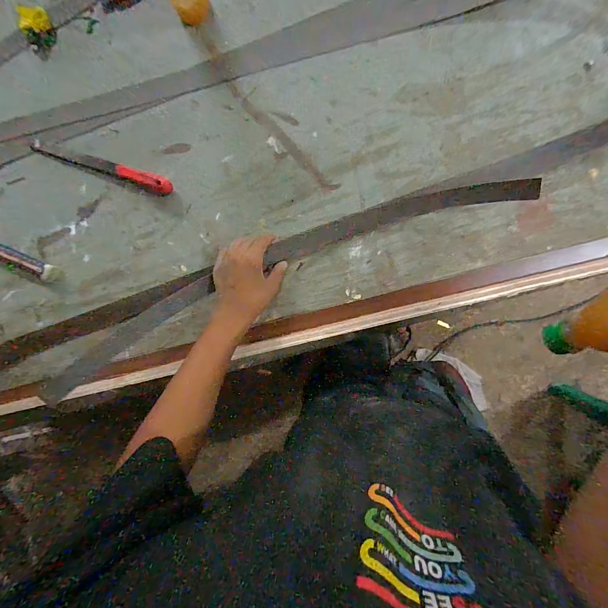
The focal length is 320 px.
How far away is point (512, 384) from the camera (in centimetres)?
132.2

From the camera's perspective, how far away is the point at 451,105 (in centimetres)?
50.2

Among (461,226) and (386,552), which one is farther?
(461,226)

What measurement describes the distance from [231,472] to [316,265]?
32.5 centimetres

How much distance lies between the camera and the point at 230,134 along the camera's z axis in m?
0.556

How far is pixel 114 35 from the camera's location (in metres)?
0.566

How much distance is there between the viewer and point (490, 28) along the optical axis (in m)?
0.479

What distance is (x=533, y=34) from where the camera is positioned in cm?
47.4

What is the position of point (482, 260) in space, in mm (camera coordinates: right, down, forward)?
(280, -67, 500)

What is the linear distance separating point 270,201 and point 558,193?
0.447 meters

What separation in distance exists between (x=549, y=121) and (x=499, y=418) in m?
1.237

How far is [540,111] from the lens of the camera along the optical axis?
0.482 metres

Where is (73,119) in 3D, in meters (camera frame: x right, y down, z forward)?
(-0.427, -0.342, 0.593)

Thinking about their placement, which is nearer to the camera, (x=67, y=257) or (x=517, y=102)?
(x=517, y=102)

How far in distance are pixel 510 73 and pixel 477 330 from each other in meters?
1.083

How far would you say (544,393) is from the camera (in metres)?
1.256

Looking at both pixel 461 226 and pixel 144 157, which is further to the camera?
pixel 144 157

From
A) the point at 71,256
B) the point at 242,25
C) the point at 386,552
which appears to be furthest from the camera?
the point at 71,256

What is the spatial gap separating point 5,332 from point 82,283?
0.699ft

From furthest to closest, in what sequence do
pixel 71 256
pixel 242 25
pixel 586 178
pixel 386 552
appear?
pixel 71 256, pixel 242 25, pixel 586 178, pixel 386 552

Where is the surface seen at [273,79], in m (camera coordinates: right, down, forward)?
(-0.052, -0.375, 0.534)

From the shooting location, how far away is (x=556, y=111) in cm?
47.7

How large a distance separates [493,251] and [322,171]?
299 millimetres
